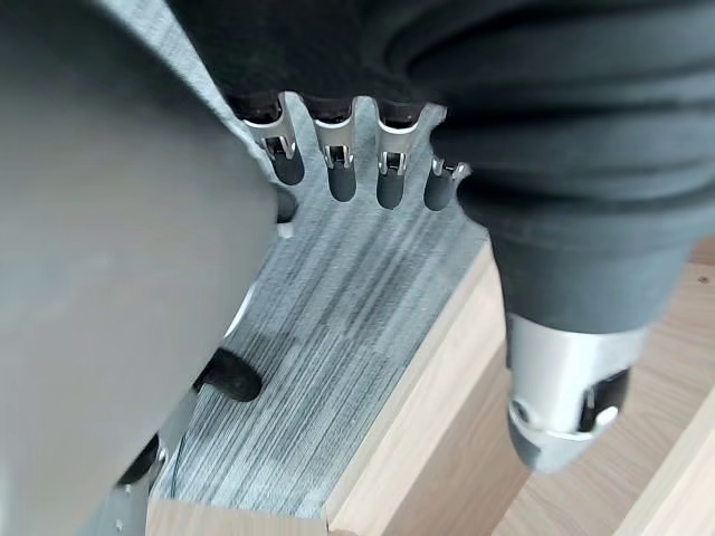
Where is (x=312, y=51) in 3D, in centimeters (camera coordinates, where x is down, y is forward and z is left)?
(-4.5, 6.8, 1.1)

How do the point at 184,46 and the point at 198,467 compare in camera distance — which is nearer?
the point at 184,46

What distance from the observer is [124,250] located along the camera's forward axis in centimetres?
10.2

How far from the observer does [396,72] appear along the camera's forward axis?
6.2 centimetres

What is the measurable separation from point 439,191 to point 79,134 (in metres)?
0.130

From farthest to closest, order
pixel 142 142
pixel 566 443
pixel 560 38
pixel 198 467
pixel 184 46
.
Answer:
1. pixel 198 467
2. pixel 184 46
3. pixel 142 142
4. pixel 566 443
5. pixel 560 38

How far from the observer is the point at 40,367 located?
0.093 m

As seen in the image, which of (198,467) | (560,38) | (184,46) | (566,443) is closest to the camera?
(560,38)

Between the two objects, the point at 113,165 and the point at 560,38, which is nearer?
the point at 560,38

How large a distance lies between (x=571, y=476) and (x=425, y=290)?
44.8cm

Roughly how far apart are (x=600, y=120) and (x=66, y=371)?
134 millimetres

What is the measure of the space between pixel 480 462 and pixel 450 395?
0.540 feet

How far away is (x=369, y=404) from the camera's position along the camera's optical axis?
70.3cm

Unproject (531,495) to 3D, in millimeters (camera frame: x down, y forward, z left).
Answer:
(427, 722, -333)

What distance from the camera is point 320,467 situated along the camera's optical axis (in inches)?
27.83

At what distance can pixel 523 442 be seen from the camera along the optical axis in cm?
8.4

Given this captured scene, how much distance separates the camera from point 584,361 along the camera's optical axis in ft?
0.210

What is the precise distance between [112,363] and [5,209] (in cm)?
5.3

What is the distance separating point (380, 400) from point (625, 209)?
70.1 centimetres

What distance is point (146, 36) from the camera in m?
0.522

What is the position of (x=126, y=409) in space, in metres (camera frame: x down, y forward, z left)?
(0.044, 0.124, 0.085)

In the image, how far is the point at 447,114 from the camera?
62 mm

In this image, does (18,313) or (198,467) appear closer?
(18,313)
